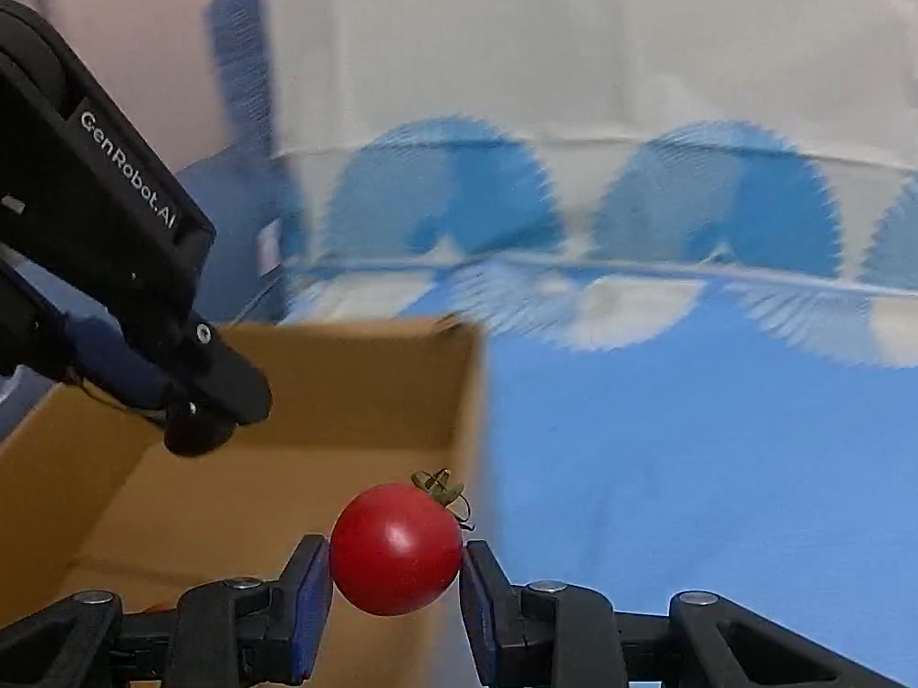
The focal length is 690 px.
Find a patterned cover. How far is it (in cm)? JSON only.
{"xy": [770, 177], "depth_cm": 58.8}
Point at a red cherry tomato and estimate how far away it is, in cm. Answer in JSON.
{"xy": [395, 556], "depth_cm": 13.4}
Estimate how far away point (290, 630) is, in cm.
9.7
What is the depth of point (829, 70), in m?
0.522
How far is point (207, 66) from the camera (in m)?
0.949
